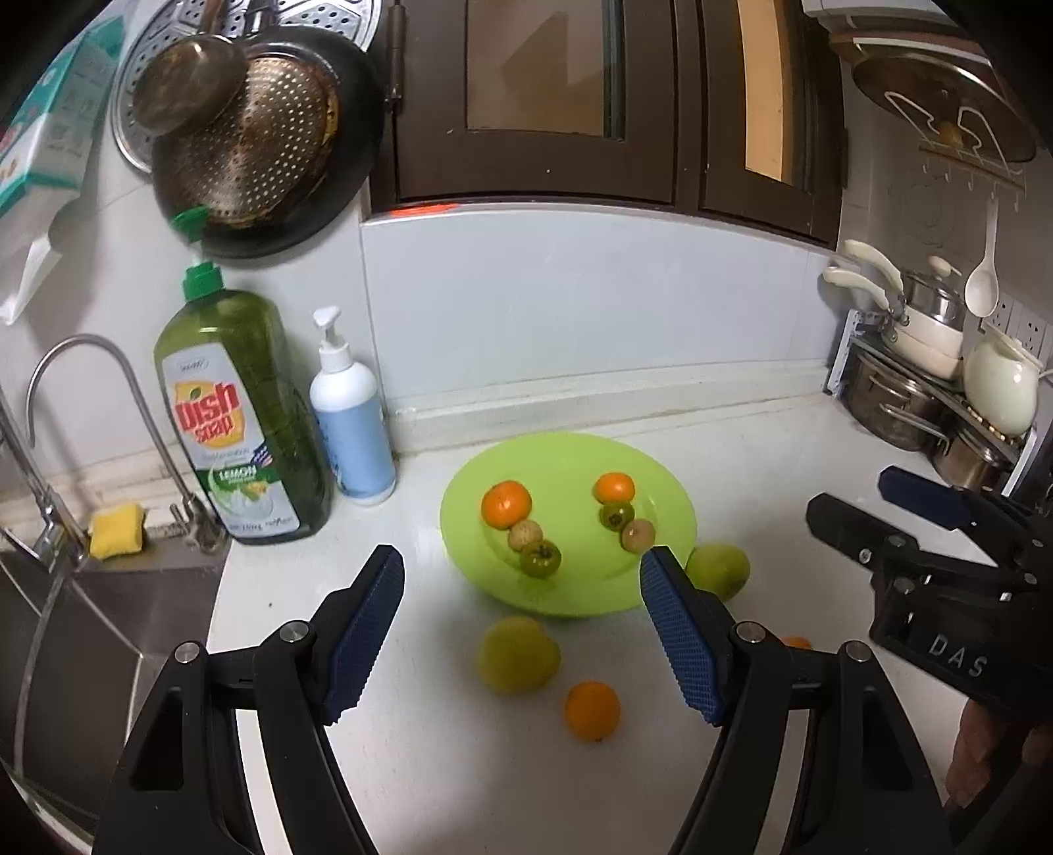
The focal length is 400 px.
Does the green apple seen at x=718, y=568 appear to the left or to the right of the large orange seen at x=506, y=503 in the frame?
right
If the robot picked up the green plate seen at x=597, y=580, which horizontal direction would it need to carry it to reach the green dish soap bottle?
left
Tell me whether the green apple needs to go down or up in the image to reach the green dish soap bottle.
up
With an aperture of 69 millimeters, is the gripper too narrow for the large orange seen at x=506, y=503? Reply YES or NO.
NO
Tell me if the green plate seen at x=597, y=580 is up or down from the green dish soap bottle in this photo.
down
